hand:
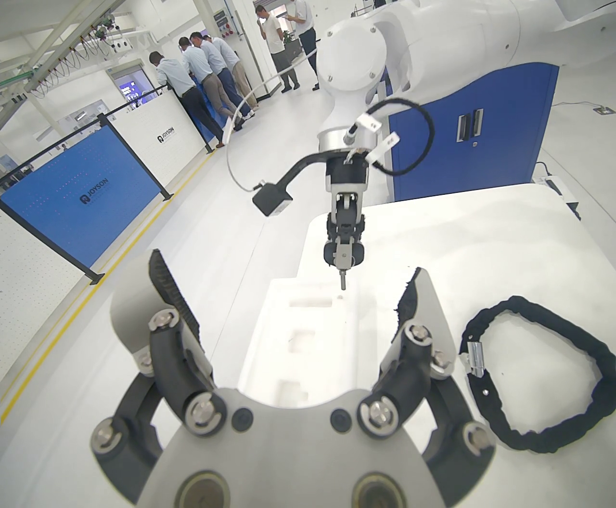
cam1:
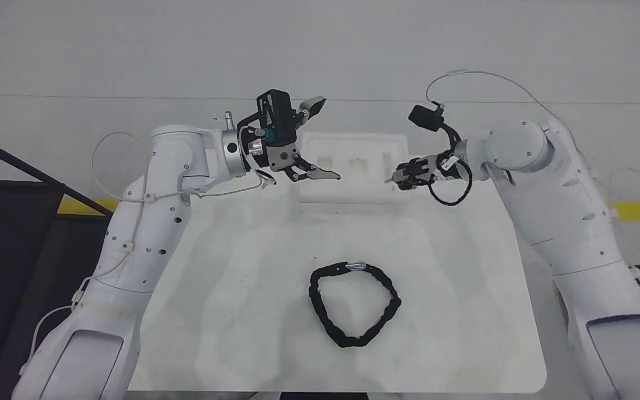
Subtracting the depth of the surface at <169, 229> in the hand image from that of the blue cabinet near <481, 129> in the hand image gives -162 cm.
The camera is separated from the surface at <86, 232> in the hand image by 224 cm.
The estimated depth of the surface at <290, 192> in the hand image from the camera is 212 cm.
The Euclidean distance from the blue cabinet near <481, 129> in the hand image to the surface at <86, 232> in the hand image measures 320 cm.
